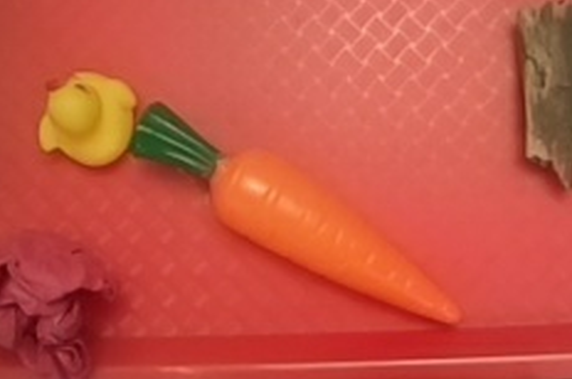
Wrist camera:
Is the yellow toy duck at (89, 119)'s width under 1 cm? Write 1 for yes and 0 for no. 0
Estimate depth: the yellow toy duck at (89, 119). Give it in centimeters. That's 28.1 cm.
